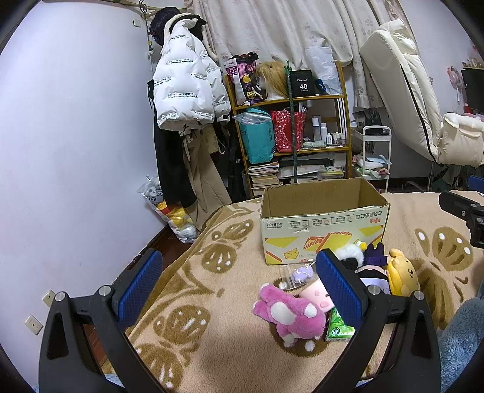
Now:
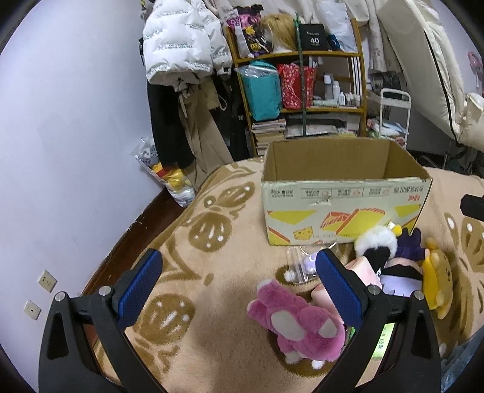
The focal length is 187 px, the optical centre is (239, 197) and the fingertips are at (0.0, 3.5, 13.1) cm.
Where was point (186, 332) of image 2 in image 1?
[204, 332]
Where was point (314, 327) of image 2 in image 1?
[301, 310]
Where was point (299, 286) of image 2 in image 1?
[290, 291]
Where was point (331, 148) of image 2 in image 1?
[312, 189]
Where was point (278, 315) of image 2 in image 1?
[275, 306]
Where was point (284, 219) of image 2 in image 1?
[277, 244]
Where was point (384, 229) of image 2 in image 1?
[351, 245]
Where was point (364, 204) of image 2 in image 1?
[334, 229]
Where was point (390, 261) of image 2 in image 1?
[360, 268]
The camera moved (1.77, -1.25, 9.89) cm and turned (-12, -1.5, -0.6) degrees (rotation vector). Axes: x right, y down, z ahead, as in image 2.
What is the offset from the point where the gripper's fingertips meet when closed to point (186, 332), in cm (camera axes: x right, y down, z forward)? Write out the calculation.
Match in image 1: (204, 332)
Lens distortion: large, but it mostly cancels out here
With the camera's turn undone = (204, 332) rotated by (12, 1.5, 0.6) degrees = (212, 279)
Disparity in y = 279 − 332 = -53 px
Pixels from centre = 279 − 197 = 82 px
Depth = (focal length × move down − pixels from centre × move ahead) ÷ disparity = (187 × (-1.25) − 82 × 9.89) ÷ (-53) = (-233.75 − 810.98) ÷ (-53) = -1044.73 ÷ (-53) = 19.7 cm
Right of the camera ≈ -7.2 cm
Down from the camera ≈ 18.4 cm
From the fingertips = (right, down, depth) − fingertips = (-7.2, 18.4, 19.7) − (0.0, 3.5, 13.1) = (-7.2, 14.9, 6.6) cm
Would closing now pinch that exact spot? no
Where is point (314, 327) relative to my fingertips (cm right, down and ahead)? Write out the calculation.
Match in image 1: (301, 310)
Lens distortion: too large to triangulate
Depth by eye ≈ 12.5 cm
Right of the camera ≈ 6.6 cm
Down from the camera ≈ 11.5 cm
From the fingertips = (right, down, depth) − fingertips = (6.6, 11.5, 12.5) − (0.0, 3.5, 13.1) = (6.6, 8.0, -0.6) cm
Would closing now pinch that exact spot? no
